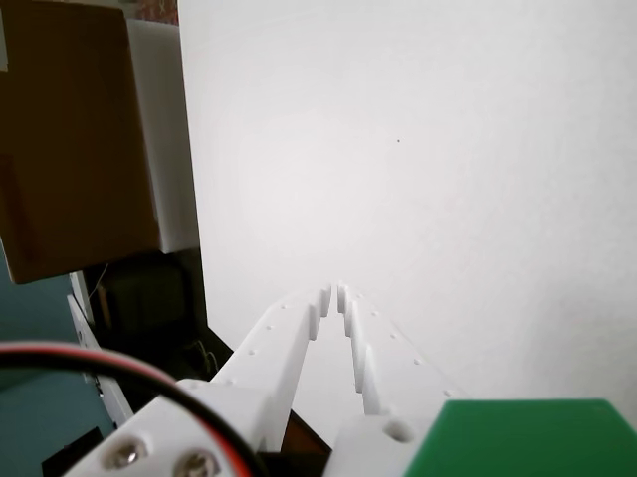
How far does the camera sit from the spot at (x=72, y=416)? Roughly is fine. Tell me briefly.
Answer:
The depth at the spot at (x=72, y=416) is 265 centimeters.
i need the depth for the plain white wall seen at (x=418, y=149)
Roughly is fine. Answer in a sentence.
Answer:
Measured from the camera, the plain white wall seen at (x=418, y=149) is 19 centimeters away.
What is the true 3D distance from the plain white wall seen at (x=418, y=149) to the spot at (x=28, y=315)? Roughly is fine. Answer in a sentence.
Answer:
A string stretched from the plain white wall seen at (x=418, y=149) to the spot at (x=28, y=315) would measure 379 centimeters.
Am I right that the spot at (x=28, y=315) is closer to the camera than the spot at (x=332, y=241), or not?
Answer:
no
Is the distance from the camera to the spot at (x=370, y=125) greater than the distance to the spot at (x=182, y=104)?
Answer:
no
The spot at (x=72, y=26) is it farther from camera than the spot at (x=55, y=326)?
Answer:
no
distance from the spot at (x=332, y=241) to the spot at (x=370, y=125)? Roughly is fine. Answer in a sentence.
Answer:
The real-world distance between the spot at (x=332, y=241) and the spot at (x=370, y=125) is approximately 9 centimeters.
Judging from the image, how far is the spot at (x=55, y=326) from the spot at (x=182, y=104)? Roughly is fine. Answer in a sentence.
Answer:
The spot at (x=182, y=104) lies at a distance from the spot at (x=55, y=326) of about 338 centimeters.
